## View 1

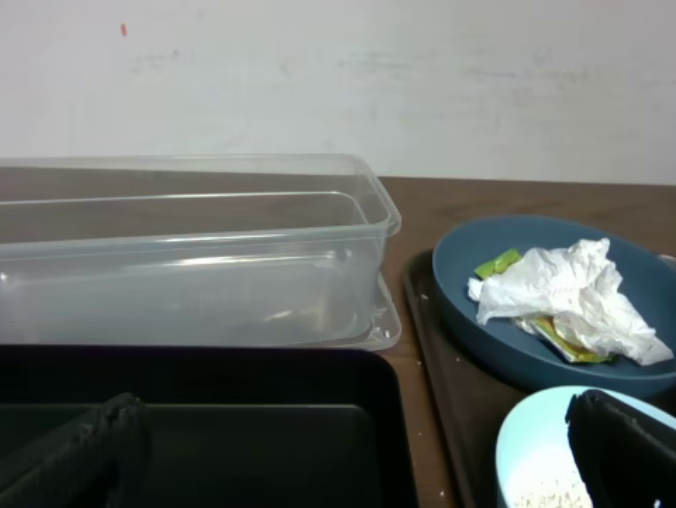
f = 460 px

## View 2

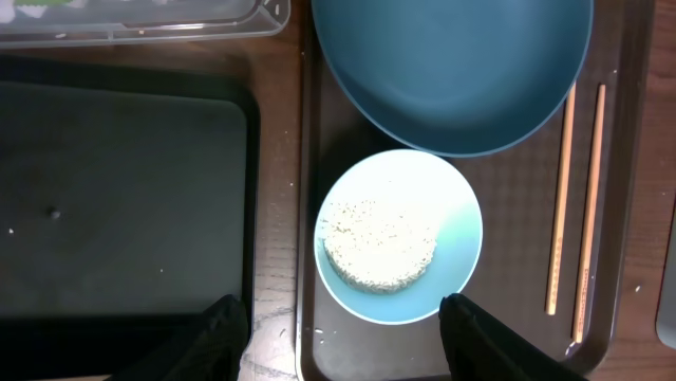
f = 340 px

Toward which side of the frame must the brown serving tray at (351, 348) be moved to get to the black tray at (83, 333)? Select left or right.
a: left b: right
a
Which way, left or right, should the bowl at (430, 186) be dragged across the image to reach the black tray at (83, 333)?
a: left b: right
a
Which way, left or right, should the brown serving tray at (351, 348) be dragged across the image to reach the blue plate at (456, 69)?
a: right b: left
a
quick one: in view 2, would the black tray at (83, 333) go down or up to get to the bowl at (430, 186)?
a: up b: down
a
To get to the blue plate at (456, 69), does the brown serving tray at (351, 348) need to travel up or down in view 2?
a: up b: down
a
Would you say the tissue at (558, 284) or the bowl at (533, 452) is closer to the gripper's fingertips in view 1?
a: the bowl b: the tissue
a
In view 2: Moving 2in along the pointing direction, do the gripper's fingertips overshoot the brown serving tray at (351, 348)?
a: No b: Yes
a
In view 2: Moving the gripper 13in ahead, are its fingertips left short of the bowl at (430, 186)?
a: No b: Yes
a
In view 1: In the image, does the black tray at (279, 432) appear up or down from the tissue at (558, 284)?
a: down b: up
a
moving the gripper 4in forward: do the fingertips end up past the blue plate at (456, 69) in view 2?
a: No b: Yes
a
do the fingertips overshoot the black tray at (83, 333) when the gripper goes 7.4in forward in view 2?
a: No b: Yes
b
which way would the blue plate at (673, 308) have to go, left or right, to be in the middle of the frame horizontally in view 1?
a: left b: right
a
